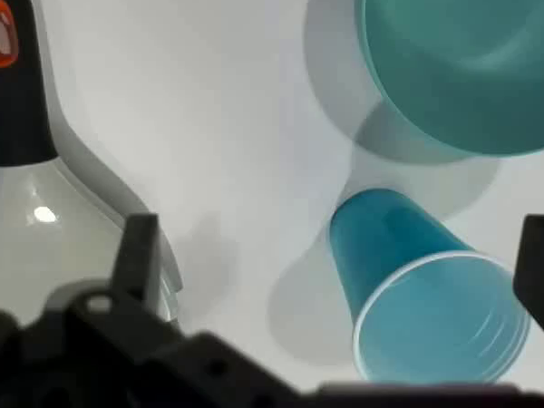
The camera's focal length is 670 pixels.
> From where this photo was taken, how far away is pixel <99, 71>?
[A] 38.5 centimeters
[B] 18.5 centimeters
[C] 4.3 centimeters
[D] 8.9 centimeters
[A]
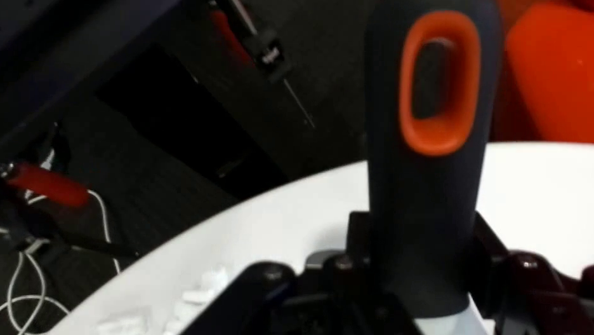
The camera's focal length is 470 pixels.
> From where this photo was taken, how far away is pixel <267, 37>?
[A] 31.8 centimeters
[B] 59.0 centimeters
[A]
